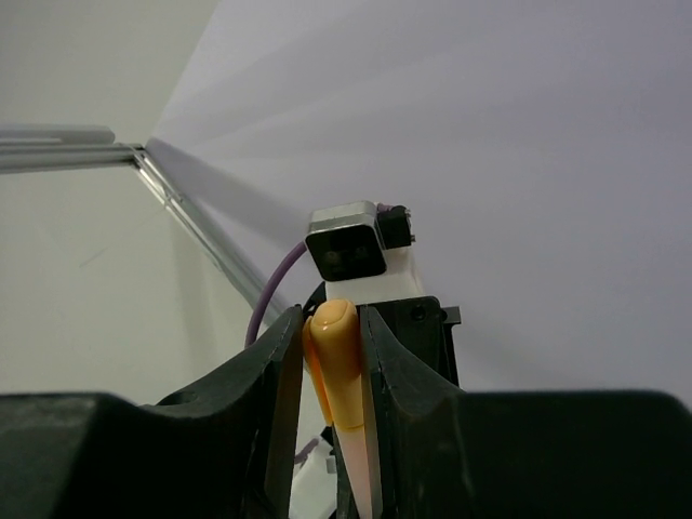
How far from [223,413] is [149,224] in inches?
31.44

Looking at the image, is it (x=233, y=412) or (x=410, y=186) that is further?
(x=410, y=186)

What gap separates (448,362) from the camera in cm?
23.4

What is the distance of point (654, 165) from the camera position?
0.461m

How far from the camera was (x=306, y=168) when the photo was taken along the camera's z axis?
637 mm

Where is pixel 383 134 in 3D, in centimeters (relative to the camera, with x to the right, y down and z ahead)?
(4.7, -17.2, 57.5)

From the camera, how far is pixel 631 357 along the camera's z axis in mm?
527

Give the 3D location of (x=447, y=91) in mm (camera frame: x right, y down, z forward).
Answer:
(122, -212, 526)

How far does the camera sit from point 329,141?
0.610 m

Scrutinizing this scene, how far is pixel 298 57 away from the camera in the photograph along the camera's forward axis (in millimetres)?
590

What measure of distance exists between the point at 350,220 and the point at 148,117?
2.122 feet

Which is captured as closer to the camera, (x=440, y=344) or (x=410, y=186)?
(x=440, y=344)

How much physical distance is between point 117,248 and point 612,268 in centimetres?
83.0

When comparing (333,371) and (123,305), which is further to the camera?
(123,305)

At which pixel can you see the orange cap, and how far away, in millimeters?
(344, 378), 134 millimeters

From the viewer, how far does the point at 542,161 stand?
1.666 feet

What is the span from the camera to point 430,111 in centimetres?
54.1

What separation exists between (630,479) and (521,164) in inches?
21.28
